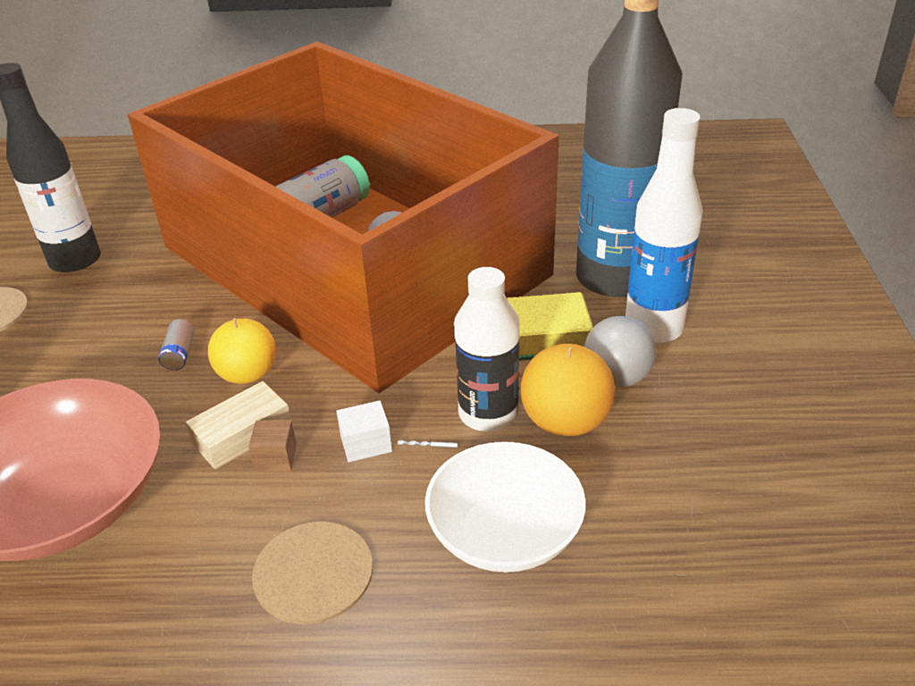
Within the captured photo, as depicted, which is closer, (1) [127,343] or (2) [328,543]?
(2) [328,543]

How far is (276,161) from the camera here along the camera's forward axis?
1.129 m

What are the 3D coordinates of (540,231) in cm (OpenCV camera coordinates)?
(8.6, -11.6, 95.0)

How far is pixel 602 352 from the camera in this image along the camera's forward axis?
0.826m

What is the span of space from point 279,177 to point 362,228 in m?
0.142

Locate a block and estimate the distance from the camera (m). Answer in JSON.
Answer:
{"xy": [272, 446], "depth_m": 0.775}

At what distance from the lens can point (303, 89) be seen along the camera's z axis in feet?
3.646

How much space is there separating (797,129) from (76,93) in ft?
8.342

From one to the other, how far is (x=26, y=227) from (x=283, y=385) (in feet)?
1.555

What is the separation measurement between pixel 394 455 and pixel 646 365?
243 millimetres

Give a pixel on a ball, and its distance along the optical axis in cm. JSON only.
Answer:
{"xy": [624, 348], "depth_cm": 81.9}

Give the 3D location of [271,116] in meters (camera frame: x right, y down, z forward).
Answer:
(-0.224, -0.273, 1.094)

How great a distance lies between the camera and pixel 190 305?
3.241ft

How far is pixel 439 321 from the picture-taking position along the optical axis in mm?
888

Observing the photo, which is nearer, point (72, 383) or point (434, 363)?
point (72, 383)

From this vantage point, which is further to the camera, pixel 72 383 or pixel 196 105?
pixel 196 105

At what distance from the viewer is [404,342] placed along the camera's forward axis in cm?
86.2

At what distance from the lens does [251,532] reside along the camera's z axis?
2.443 feet

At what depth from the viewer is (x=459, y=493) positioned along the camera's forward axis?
0.752 m
